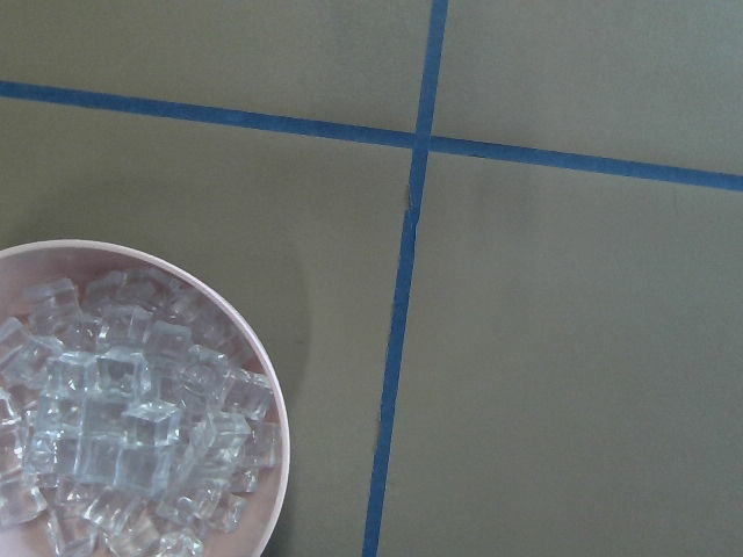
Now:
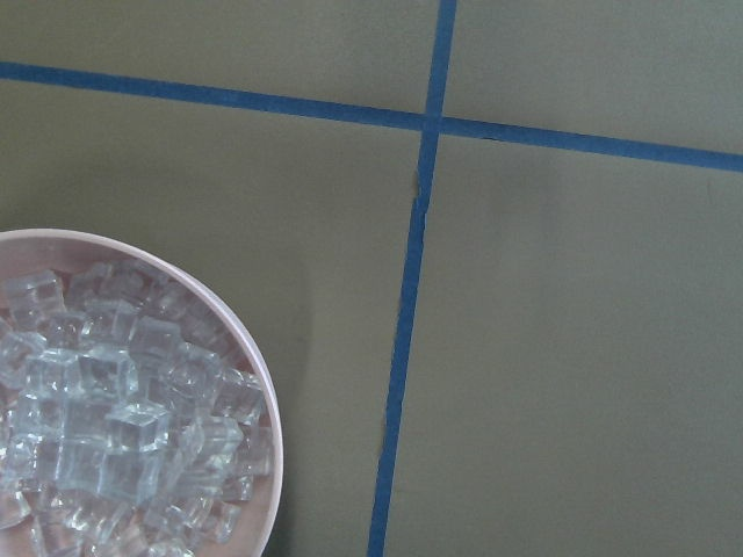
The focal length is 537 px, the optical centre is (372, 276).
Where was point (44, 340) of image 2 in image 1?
[61, 344]
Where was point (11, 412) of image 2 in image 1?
[29, 412]
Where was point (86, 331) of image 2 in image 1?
[103, 335]
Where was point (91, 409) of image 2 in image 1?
[107, 407]
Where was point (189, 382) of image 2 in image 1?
[200, 381]
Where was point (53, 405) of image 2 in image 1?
[72, 404]
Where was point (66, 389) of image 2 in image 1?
[86, 389]
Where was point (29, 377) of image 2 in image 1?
[50, 378]
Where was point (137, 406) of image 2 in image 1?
[150, 405]
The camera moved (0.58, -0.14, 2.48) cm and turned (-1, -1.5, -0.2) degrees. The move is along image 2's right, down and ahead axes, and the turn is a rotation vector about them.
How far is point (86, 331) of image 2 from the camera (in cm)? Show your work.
Same point in image 1: (103, 335)
Lens distortion: small
With the camera's turn undone = (103, 335) rotated by (1, 1.5, 0.2) degrees = (121, 324)
Shift in x = 121 - 86 = 35 px
Pixels from centre = 121 - 372 = -251 px
Depth = (focal length * move right - pixels from centre * move ahead) / shift = (537 * 0.58 - (-251) * 2.48) / 35 = (311.46 - (-622.48)) / 35 = 933.94 / 35 = 26.7 cm
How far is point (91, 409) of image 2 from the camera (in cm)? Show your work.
Same point in image 1: (107, 407)
Lens distortion: small
With the camera's turn undone = (107, 407) rotated by (1, 1.5, 0.2) degrees = (125, 395)
Shift in x = 125 - 91 = 34 px
Pixels from centre = 125 - 372 = -247 px
Depth = (focal length * move right - pixels from centre * move ahead) / shift = (537 * 0.58 - (-247) * 2.48) / 34 = (311.46 - (-612.56)) / 34 = 924.02 / 34 = 27.2 cm
